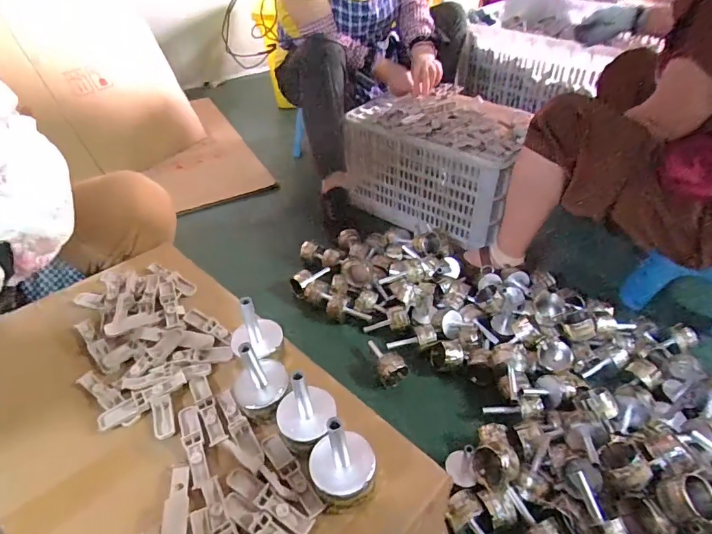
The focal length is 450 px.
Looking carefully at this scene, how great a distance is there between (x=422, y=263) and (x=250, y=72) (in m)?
1.75

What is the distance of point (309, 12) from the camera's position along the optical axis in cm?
136.3

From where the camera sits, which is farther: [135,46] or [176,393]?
[135,46]

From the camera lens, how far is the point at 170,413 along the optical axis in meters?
0.52

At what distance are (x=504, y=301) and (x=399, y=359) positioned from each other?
0.30 meters

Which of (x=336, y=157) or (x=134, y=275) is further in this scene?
(x=336, y=157)

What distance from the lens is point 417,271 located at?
3.608 feet

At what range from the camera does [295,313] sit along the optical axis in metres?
1.07

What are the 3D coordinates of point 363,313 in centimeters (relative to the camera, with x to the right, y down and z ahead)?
(1.8, 11.1, 106.6)

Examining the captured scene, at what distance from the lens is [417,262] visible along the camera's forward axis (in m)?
1.10

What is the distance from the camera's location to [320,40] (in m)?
1.24

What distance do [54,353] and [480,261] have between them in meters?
0.96

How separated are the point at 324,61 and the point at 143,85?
33.18 inches

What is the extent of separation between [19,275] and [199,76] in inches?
85.56

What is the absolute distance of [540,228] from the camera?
109.1 centimetres

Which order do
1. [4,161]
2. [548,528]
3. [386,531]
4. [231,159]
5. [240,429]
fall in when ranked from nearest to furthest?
[386,531], [240,429], [4,161], [548,528], [231,159]

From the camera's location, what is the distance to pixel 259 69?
7.486 ft

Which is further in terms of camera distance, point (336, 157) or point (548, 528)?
point (336, 157)

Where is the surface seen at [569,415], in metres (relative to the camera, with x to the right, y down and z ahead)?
(0.387, 0.268, 0.817)

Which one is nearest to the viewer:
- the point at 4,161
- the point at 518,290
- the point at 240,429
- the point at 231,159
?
the point at 240,429

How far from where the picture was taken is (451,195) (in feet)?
4.10

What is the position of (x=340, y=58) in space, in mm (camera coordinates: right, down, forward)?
(-42, -572, 1239)

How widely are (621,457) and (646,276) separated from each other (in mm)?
484
